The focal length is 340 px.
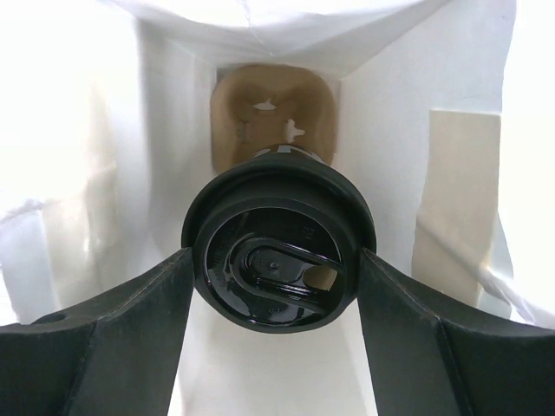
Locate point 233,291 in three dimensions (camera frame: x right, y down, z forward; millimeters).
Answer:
(-19, 35, 148)

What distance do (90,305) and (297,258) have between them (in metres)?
0.081

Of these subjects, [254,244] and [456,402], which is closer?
[456,402]

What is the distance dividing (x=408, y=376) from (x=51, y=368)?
0.079 m

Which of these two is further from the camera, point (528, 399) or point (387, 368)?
point (387, 368)

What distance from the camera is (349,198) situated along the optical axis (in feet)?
0.467

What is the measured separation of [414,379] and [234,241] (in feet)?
0.271

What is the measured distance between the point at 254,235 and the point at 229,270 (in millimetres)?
20

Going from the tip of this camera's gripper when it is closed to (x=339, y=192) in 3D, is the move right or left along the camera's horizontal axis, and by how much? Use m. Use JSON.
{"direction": "right", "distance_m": 0.027}

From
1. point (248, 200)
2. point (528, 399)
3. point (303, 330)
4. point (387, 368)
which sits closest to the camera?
point (528, 399)

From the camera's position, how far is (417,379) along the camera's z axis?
0.266ft

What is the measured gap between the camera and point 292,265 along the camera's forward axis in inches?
5.68

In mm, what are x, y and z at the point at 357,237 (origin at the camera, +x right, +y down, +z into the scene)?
(33, 10, 142)

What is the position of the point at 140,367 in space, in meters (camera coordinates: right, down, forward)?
(-0.036, 0.040, 0.088)

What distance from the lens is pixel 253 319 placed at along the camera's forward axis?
15.4 cm

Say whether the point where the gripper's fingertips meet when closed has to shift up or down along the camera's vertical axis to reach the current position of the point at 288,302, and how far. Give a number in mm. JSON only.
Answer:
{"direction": "down", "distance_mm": 20}

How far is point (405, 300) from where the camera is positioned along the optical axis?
0.293 feet

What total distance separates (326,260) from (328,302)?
0.021m

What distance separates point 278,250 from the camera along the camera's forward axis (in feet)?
0.465

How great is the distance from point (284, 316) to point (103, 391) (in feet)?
0.301

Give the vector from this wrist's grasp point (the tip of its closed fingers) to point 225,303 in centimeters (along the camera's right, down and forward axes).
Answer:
(-2.2, 2.2, 0.1)

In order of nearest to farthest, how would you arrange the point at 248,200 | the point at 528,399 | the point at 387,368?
the point at 528,399 < the point at 387,368 < the point at 248,200

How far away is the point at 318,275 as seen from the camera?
0.484 ft

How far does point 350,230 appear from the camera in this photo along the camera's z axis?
137 millimetres

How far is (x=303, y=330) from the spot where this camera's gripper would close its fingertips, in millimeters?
37

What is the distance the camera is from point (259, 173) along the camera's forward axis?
14.2 centimetres

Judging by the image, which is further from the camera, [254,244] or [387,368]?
[254,244]
